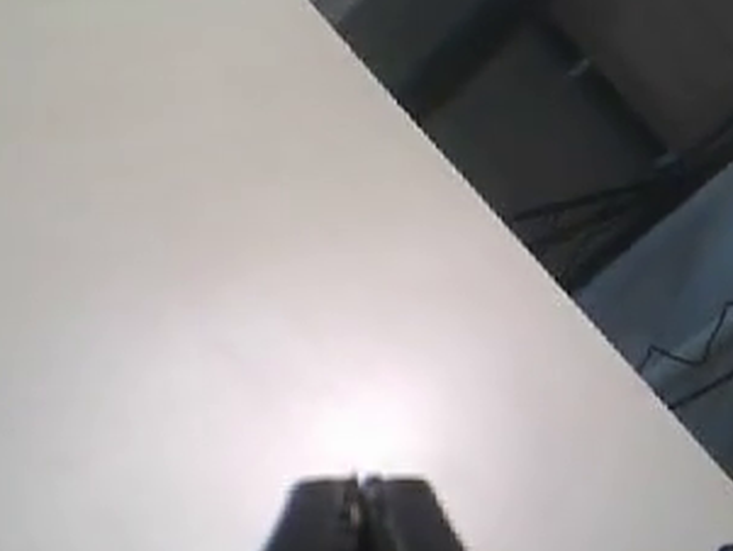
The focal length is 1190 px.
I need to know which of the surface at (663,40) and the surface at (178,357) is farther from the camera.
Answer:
Probably the surface at (663,40).
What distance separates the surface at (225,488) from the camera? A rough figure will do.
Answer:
Looks like 49 cm.
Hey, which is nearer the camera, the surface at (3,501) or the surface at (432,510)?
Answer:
Should be the surface at (432,510).
